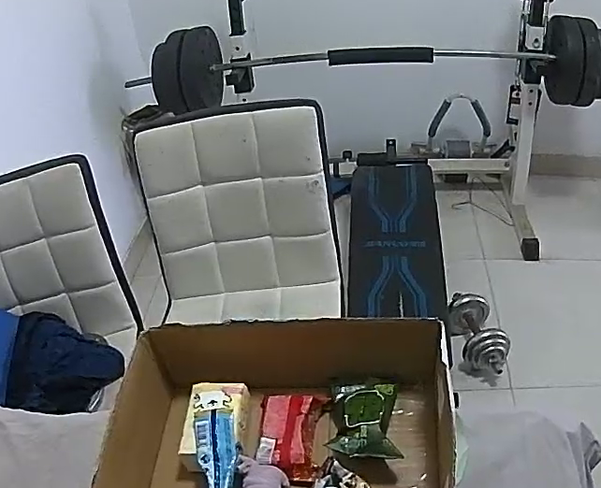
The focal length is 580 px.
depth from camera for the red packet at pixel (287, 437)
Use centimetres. 59.7 centimetres
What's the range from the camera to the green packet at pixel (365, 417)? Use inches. 23.0 inches
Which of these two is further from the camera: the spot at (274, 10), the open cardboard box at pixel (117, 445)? the spot at (274, 10)
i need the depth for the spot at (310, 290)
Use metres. 1.323 metres
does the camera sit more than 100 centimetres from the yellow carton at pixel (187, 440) no
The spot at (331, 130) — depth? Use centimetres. 233.0 centimetres
